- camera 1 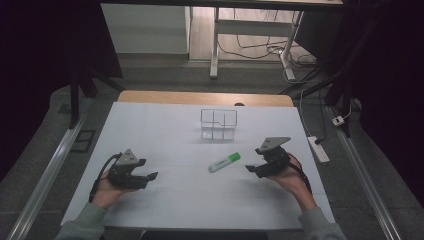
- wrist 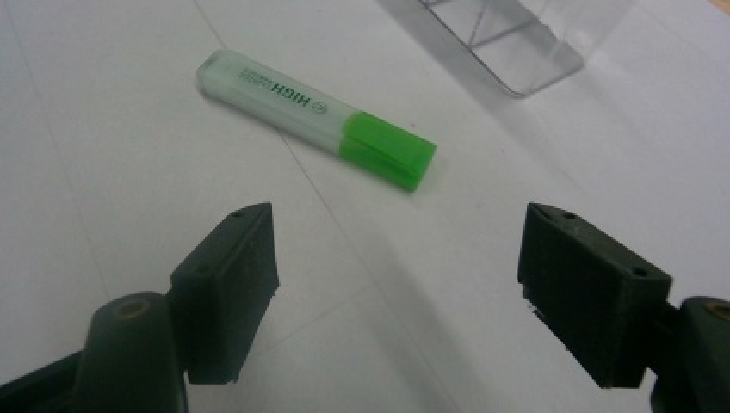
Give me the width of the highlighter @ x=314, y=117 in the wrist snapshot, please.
Somewhere near 0.9 inches.
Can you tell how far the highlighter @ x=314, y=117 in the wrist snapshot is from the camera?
Its depth is about 6.8 inches.
